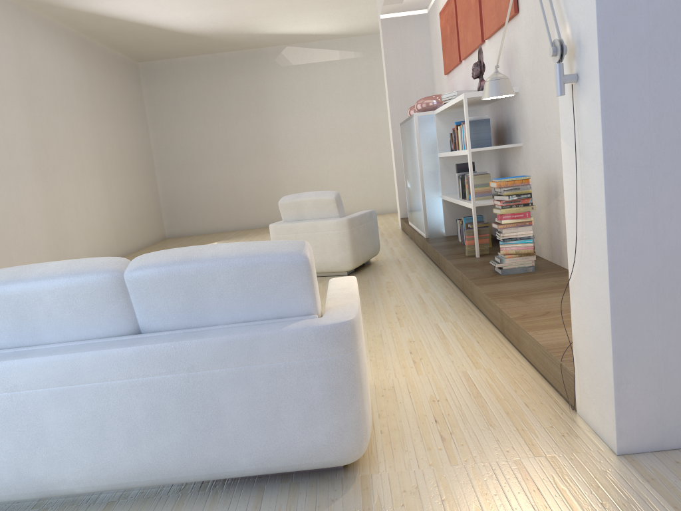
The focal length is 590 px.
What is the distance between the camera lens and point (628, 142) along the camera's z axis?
73.1 inches

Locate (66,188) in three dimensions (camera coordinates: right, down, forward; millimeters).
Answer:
(-3799, -926, 8167)

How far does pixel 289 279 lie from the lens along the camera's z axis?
2007 millimetres

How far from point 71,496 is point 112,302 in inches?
29.6

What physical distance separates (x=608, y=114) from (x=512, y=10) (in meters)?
3.29

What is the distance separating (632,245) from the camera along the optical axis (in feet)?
6.25

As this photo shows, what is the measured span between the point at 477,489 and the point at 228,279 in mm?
1071

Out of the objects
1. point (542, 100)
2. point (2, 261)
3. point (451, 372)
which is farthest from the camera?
point (2, 261)

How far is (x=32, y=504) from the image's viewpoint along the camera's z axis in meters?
2.14

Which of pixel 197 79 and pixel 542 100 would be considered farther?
pixel 197 79

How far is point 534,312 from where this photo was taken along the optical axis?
326 cm

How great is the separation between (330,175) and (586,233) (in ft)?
33.8

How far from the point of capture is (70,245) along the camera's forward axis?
8.10 metres

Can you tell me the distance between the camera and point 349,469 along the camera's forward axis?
213cm

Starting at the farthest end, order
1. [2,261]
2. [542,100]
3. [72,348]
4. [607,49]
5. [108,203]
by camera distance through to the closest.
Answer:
1. [108,203]
2. [2,261]
3. [542,100]
4. [72,348]
5. [607,49]

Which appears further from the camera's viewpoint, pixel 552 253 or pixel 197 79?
pixel 197 79

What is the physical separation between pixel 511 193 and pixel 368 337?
1.51m

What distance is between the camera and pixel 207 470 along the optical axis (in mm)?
2031

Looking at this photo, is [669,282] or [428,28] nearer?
[669,282]

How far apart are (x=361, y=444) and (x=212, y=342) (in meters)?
0.62

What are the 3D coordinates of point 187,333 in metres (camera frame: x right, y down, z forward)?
(-0.53, 0.27, 2.04)

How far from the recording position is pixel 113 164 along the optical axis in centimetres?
996

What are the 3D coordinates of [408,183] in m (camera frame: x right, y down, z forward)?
(0.90, -0.95, 7.81)
